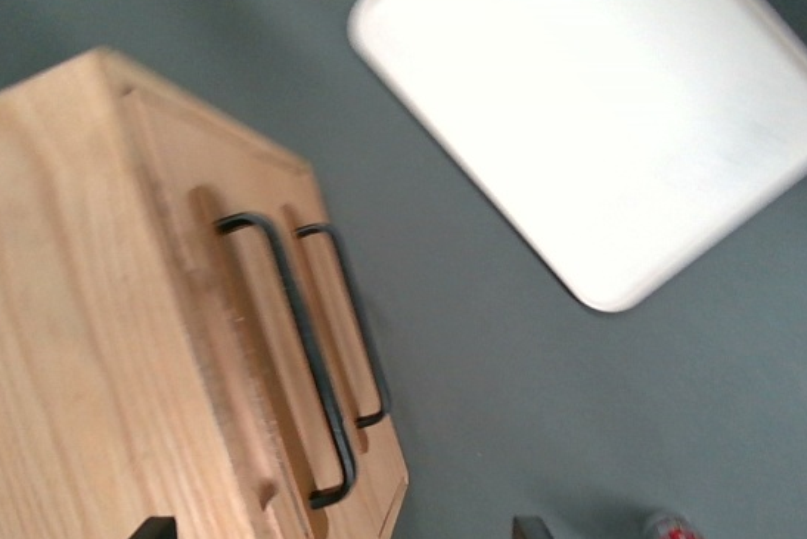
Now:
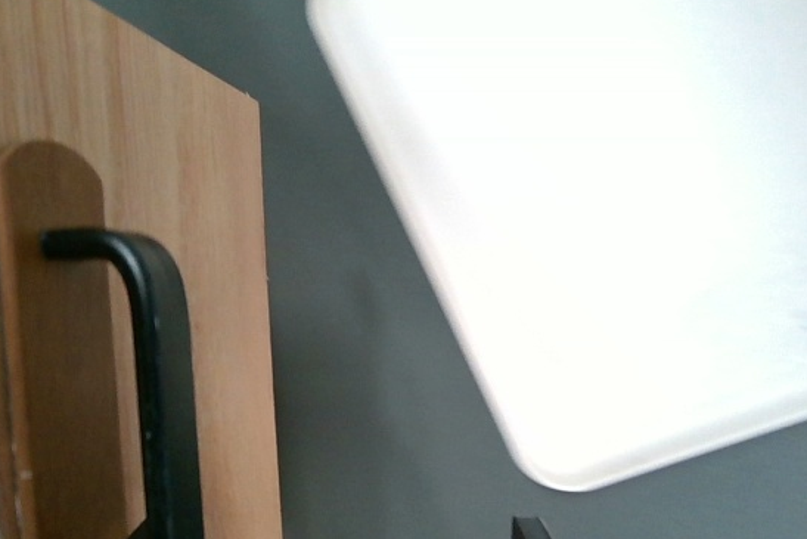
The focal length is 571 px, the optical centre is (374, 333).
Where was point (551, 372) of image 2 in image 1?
[583, 239]
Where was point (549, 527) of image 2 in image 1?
[609, 343]
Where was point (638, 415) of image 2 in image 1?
[645, 250]
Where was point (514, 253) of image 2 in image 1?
[539, 167]
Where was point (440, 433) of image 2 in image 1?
[518, 304]
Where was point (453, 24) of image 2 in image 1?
[459, 26]
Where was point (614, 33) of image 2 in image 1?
[568, 11]
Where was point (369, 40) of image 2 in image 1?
[402, 49]
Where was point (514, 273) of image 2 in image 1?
[542, 181]
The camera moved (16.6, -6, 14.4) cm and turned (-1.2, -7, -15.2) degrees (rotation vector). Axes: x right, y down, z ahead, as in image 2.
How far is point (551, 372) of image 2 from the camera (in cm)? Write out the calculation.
Same point in image 1: (583, 239)
Lens distortion: small
Corrected for the turn = (583, 239) rotated by (1.2, 7, 15.2) degrees = (687, 292)
Shift in x = 687 - 551 = 136 px
Pixels from centre = 687 - 374 = 313 px
Depth = (focal length * move right - pixels from centre * move ahead) / shift = (571 * 16.6 - 313 * 14.4) / 136 = (9478.6 - 4507.2) / 136 = 4971.4 / 136 = 36.6 cm
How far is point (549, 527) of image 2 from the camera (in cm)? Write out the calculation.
Same point in image 1: (609, 343)
Lens distortion: small
Corrected for the turn = (609, 343) rotated by (1.2, 7, 15.2) degrees = (684, 406)
Shift in x = 684 - 549 = 135 px
Pixels from centre = 684 - 374 = 310 px
Depth = (focal length * move right - pixels from centre * move ahead) / shift = (571 * 16.6 - 310 * 14.4) / 135 = (9478.6 - 4464) / 135 = 5014.6 / 135 = 37.1 cm
